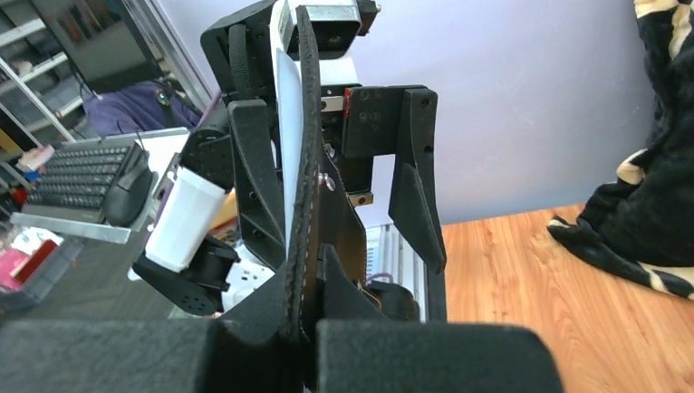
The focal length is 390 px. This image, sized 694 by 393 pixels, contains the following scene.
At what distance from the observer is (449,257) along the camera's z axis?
730 mm

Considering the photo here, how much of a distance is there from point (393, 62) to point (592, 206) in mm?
386

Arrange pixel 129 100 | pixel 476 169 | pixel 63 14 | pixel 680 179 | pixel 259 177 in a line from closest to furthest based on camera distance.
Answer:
pixel 259 177
pixel 680 179
pixel 63 14
pixel 476 169
pixel 129 100

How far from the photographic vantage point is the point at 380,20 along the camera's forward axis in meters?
0.599

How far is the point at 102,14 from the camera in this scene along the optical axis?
20.04 inches

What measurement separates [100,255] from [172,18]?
306.0cm

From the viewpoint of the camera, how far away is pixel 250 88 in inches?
11.96

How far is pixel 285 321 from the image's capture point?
77 millimetres

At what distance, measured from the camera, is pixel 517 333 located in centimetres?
3.4

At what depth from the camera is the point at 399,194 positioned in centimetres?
28.7

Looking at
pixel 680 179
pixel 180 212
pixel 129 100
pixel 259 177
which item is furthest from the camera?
pixel 129 100

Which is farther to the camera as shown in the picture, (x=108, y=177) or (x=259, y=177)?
(x=108, y=177)

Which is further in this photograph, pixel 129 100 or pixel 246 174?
pixel 129 100

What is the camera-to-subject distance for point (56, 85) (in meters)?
3.625

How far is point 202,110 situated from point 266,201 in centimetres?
54.4

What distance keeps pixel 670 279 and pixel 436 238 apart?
476mm

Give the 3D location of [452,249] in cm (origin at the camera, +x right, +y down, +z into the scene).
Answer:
(19.9, 10.1, 74.3)

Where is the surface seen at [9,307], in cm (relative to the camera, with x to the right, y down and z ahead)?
(-262.3, 86.4, 288.5)

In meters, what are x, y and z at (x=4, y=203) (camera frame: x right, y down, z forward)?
(-3.394, 0.068, 3.696)

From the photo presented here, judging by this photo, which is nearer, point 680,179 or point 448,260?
point 680,179

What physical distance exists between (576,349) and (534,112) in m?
0.367

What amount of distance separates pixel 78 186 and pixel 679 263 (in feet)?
2.977

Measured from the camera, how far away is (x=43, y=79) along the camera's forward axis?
3.537 m
